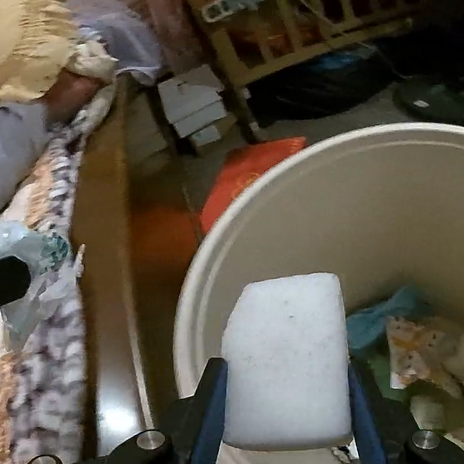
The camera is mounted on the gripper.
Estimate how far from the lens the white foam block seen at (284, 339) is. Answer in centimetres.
12.0 cm.
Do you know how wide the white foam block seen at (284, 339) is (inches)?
1.5 in.
